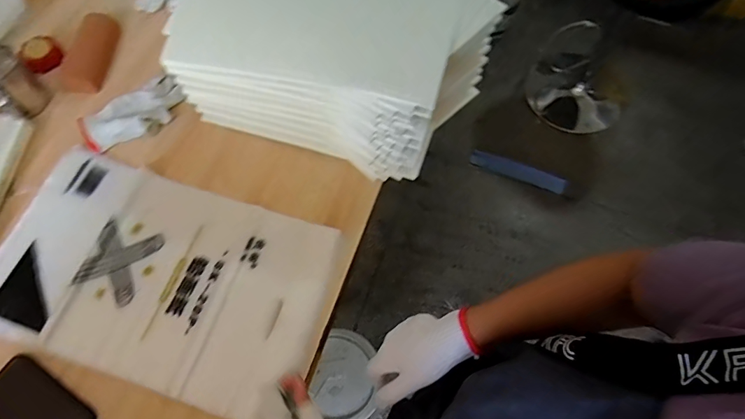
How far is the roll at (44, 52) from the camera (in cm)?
77.9
